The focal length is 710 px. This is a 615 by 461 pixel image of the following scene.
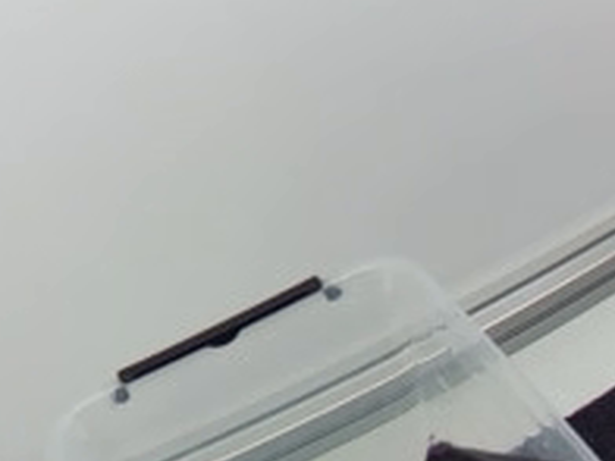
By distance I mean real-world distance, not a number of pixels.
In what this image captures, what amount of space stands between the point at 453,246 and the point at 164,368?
26.3 cm

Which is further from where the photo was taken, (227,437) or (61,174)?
(227,437)

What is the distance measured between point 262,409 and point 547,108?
29.2 centimetres

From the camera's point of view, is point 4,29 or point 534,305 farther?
point 534,305

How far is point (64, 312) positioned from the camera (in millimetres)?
424

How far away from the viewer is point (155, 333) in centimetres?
45.6

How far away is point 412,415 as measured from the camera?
1.619 feet

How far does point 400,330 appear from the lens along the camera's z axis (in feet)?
1.077

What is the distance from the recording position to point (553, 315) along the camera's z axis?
1.702 feet

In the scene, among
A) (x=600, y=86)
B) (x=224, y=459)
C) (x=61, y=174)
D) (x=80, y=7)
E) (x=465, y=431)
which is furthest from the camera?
(x=600, y=86)

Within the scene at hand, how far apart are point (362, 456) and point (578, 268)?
21.5cm

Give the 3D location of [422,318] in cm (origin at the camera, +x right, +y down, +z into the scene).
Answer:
(5.1, 3.8, 30.9)

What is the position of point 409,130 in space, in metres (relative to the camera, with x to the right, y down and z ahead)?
(0.067, -0.065, 0.458)

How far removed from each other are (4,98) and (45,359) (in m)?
0.175

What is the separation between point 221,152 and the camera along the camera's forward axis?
41.7 cm

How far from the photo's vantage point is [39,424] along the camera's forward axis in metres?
0.451

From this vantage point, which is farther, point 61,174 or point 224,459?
point 224,459

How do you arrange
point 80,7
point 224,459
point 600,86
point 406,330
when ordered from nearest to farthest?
point 406,330 → point 80,7 → point 224,459 → point 600,86

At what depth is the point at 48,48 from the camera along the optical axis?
353mm

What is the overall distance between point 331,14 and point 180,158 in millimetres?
123

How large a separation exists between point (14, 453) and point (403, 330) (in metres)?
0.302

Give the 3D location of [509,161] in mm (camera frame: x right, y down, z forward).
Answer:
(147, -50, 499)

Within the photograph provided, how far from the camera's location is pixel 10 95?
35.6 centimetres
